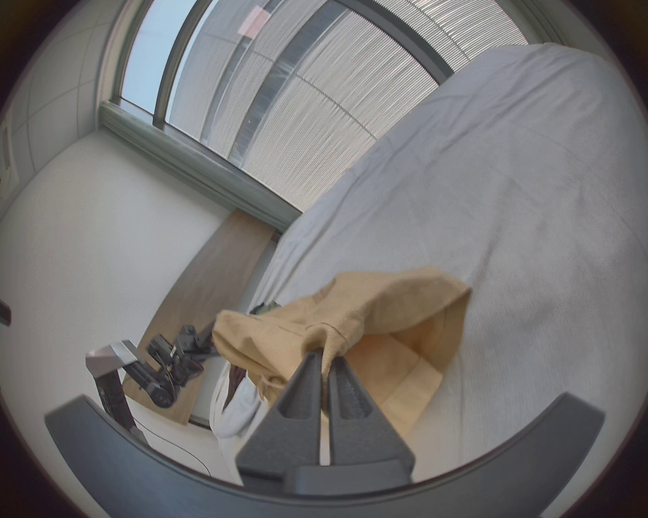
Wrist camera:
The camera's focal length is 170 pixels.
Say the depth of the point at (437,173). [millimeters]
289

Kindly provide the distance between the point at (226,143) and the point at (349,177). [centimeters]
107.6

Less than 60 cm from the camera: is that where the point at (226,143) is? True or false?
False

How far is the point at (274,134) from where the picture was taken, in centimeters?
104.0

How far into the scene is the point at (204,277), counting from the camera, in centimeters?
96.9

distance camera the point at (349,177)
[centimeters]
81.2

